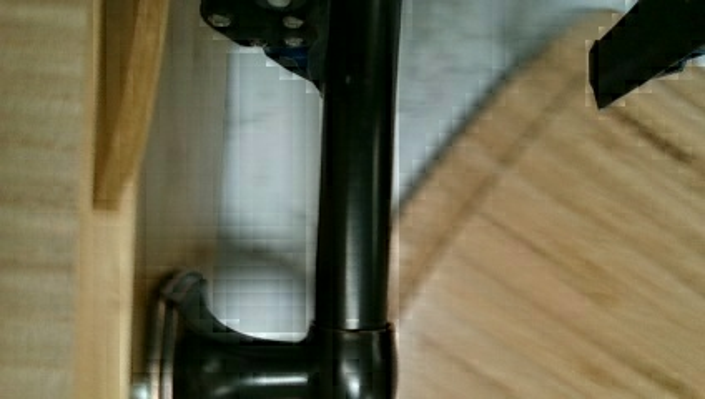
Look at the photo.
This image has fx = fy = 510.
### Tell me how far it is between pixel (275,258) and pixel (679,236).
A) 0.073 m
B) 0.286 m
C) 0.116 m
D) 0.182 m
D

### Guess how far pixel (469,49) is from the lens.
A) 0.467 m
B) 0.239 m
B

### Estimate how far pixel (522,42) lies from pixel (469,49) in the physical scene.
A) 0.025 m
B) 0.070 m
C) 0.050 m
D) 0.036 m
A

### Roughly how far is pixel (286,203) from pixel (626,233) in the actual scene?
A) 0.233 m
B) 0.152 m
B

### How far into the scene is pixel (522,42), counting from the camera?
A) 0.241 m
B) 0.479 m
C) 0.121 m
A

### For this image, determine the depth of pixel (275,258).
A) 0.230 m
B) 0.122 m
A

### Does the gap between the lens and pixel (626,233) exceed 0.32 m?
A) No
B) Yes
A

